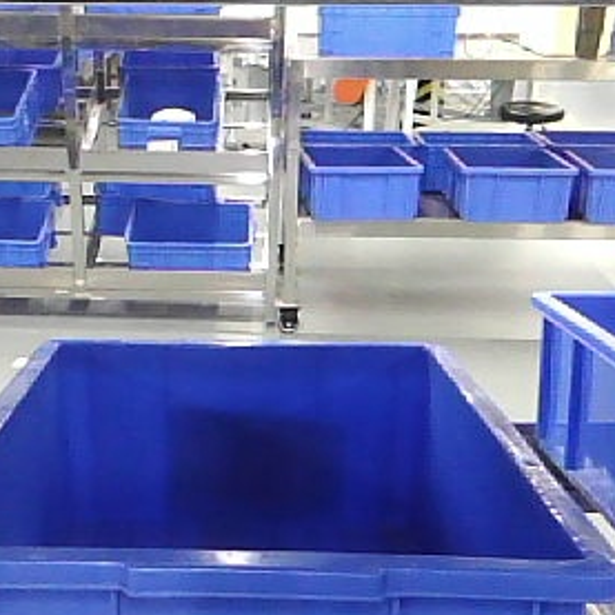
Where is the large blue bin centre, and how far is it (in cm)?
(169, 585), 50.9 cm
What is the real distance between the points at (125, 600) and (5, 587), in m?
0.058
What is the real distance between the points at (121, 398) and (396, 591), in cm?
49.9
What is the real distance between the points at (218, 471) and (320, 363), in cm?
13.4
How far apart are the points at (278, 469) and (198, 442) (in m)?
0.076
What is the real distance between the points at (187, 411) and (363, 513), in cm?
18.3
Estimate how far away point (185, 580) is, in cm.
50.9
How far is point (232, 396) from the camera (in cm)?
96.8
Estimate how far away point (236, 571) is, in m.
0.512
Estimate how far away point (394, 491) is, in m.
0.979
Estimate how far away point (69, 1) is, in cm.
100.8
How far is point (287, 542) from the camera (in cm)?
96.1
